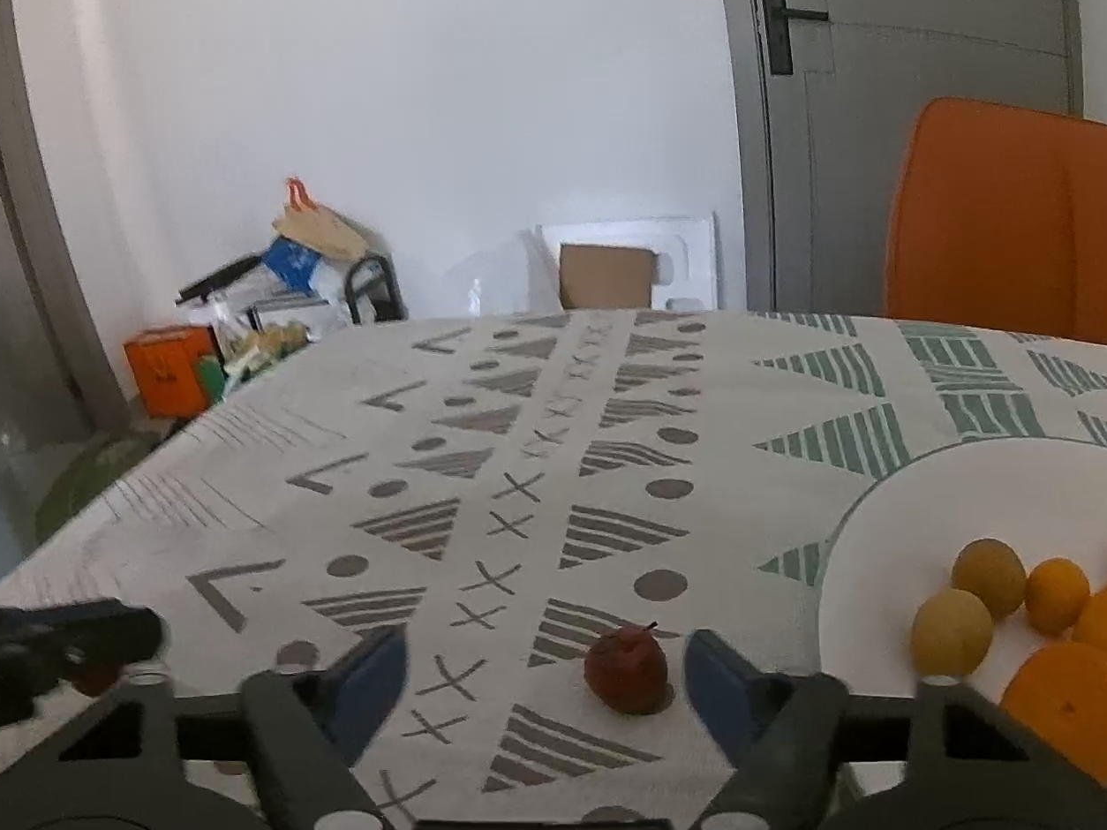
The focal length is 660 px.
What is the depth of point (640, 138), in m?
1.445
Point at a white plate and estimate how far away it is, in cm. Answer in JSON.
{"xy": [1051, 497], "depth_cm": 19.2}
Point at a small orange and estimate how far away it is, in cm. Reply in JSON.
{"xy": [1056, 592], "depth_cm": 16.2}
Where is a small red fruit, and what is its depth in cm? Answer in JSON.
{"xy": [624, 668], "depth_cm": 18.6}
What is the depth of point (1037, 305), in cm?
51.9
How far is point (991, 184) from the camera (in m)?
0.496
